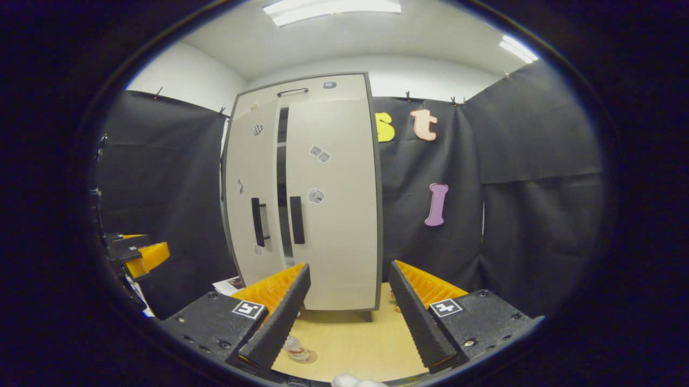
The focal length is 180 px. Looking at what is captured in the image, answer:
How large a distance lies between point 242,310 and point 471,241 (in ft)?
4.419

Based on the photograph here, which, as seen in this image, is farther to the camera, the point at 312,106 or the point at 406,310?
the point at 312,106

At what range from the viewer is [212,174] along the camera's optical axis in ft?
3.259

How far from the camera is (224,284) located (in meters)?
0.620

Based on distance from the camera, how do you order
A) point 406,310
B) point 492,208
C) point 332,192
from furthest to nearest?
point 492,208
point 332,192
point 406,310

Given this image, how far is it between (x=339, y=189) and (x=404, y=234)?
756mm

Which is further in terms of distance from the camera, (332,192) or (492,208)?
(492,208)

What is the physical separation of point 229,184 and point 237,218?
133 millimetres

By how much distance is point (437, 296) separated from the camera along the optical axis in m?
0.079

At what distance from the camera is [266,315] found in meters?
0.063

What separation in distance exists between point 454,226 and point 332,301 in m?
0.942

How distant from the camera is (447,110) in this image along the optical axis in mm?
975

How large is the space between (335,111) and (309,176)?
0.791 ft

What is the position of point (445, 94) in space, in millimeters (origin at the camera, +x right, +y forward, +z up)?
(817, 990, 959)

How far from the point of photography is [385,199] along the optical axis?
1054 millimetres

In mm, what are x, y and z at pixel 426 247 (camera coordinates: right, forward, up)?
(539, 1024, -379)

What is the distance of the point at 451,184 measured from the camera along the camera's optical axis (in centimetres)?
98.6

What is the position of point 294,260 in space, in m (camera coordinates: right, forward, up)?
(-0.154, 0.473, -0.214)

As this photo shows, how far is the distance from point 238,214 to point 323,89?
559 millimetres

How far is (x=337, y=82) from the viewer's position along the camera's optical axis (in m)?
0.489

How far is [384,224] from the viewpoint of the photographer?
1.058 metres

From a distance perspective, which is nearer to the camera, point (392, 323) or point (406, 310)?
point (406, 310)

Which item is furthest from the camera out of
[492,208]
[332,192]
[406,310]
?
[492,208]
